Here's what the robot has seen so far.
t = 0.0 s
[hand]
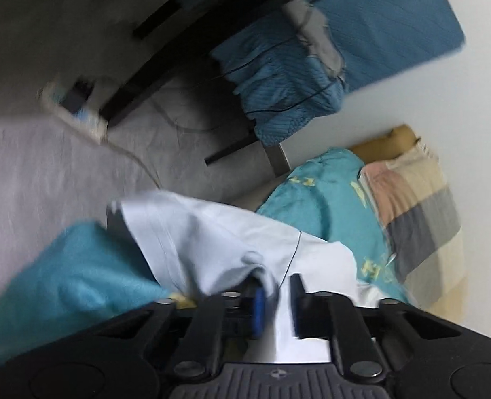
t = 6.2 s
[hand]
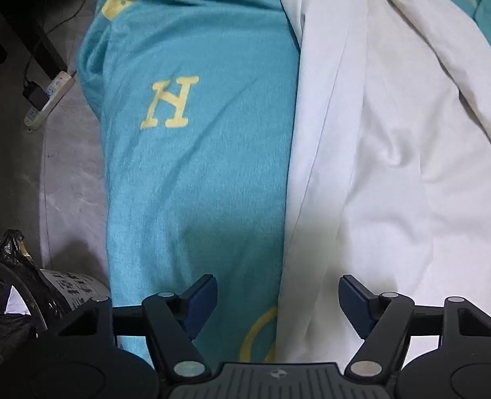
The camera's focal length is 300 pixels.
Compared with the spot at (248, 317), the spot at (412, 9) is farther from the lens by 4.4 cm.
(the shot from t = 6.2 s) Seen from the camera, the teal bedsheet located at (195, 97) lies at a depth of 22.2 cm.
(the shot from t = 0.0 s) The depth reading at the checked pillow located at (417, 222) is 75.3 cm.
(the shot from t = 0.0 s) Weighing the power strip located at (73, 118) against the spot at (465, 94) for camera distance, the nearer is the power strip located at (73, 118).
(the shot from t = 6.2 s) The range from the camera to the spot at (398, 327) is 7.1 cm.
